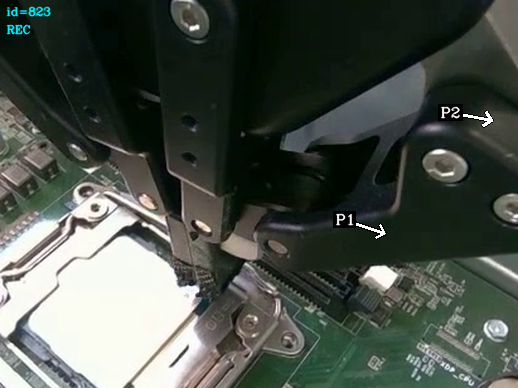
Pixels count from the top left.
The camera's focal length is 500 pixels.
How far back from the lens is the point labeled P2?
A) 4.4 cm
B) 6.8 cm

B)

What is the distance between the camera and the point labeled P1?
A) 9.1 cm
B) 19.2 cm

A)

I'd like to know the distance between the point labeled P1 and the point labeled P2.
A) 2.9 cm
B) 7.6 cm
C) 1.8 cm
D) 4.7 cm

A)

